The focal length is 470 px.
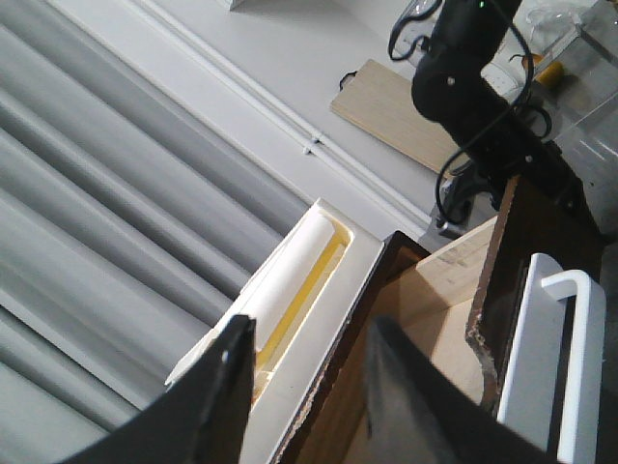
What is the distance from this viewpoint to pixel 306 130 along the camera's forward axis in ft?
3.851

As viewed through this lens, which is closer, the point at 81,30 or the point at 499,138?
the point at 499,138

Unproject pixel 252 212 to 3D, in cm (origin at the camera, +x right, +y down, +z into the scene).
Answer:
(-12.6, -0.2, 104.8)

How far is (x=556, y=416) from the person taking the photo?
9.04 inches

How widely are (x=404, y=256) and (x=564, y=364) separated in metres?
0.190

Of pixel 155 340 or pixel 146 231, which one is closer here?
pixel 155 340

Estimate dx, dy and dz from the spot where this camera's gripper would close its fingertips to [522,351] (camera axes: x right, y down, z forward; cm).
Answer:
(10.6, 3.5, 12.1)

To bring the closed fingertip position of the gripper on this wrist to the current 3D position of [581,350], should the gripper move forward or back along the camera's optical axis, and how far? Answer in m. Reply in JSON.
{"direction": "forward", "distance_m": 0.101}

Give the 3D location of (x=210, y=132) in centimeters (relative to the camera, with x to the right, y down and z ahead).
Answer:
(-22.4, -18.0, 107.2)

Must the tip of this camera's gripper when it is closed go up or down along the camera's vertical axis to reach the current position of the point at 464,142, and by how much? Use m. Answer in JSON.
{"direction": "up", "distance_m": 0.097}

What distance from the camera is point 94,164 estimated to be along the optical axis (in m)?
0.901

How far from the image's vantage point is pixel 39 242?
0.786 m

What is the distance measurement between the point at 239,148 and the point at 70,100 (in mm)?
352

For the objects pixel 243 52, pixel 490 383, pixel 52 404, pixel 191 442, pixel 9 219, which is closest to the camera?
pixel 191 442

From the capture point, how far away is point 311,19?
1419 mm

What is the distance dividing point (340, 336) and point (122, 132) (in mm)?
775

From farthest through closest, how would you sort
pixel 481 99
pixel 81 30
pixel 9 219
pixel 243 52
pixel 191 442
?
pixel 243 52
pixel 81 30
pixel 9 219
pixel 481 99
pixel 191 442

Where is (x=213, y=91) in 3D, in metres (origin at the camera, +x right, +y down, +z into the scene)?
(-0.224, -0.284, 1.118)

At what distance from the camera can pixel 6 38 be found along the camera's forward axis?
951mm

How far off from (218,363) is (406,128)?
1.293 metres

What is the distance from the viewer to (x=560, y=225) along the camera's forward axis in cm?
31.4

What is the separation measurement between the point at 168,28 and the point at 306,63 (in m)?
0.376

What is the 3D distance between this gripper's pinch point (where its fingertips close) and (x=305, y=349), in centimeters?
23.8

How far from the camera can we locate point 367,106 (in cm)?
132.0

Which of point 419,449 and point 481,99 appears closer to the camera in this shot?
point 419,449

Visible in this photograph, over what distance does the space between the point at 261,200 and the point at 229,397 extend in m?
0.986

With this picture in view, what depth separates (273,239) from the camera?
1002 millimetres
